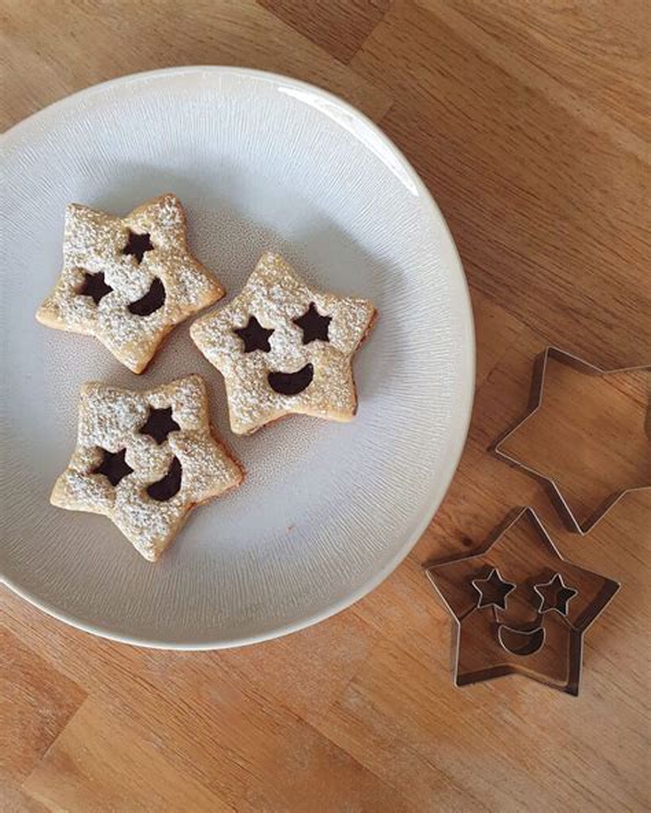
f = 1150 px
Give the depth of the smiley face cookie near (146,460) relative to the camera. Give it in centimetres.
40.5cm

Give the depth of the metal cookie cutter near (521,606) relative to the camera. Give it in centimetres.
42.7cm

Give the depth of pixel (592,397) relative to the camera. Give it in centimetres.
42.9cm

